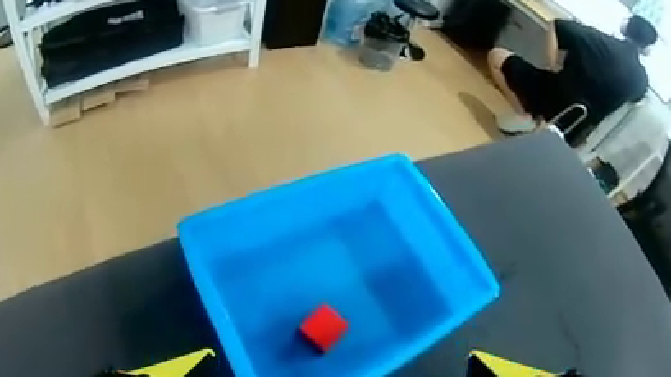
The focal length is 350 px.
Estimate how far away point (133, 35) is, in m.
1.15
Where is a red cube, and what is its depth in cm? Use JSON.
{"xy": [322, 328], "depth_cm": 26.8}
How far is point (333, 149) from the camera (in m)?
1.44
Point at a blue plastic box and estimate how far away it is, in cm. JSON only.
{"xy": [363, 240], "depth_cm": 35.6}
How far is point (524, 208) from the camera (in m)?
0.46
